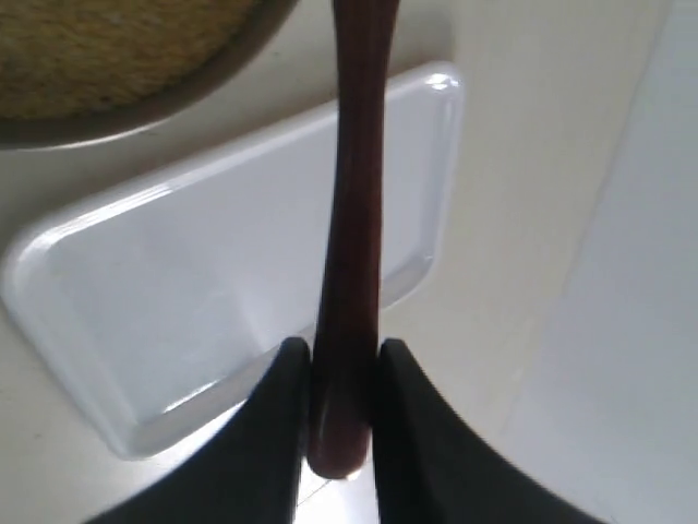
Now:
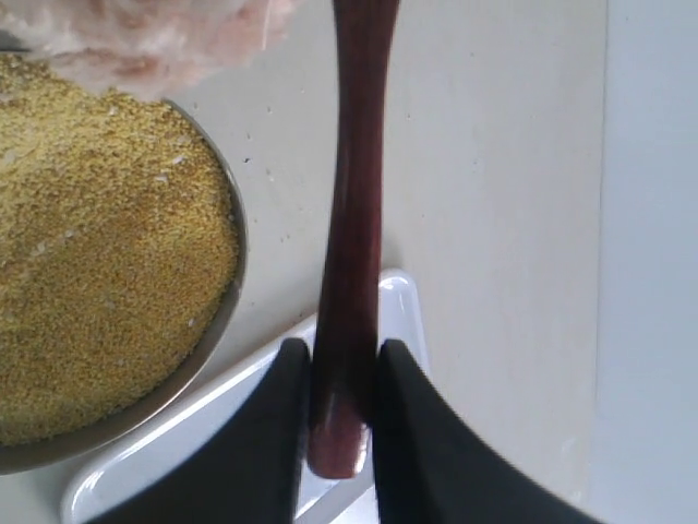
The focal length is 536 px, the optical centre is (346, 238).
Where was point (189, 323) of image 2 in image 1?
out of view
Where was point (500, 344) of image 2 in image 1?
[511, 199]
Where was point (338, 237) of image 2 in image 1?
moved
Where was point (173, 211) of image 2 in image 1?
out of view
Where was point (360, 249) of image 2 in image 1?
moved
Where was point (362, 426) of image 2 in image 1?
moved
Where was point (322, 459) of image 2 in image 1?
moved
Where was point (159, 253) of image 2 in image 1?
out of view
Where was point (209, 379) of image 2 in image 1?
[208, 146]
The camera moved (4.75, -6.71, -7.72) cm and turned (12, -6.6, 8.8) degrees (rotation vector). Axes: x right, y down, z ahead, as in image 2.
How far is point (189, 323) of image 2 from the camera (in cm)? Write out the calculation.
Match in image 1: out of view, so can't triangulate
Depth ≈ 23.2 cm
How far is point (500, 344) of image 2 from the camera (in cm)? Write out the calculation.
Match in image 1: (511, 199)
Lens distortion: small
Without the rotation = (511, 199) rotated by (-12, 6.6, -8.8) degrees = (582, 281)
Shift in x = 582 - 500 = 82 px
Pixels from centre = 582 - 346 = 236 px
Depth = (focal length · move right - pixels from centre · move ahead) / shift = (536 · 4.75 - 236 · (-7.72)) / 82 = (2546 - (-1821.92)) / 82 = 4367.92 / 82 = 53.3 cm
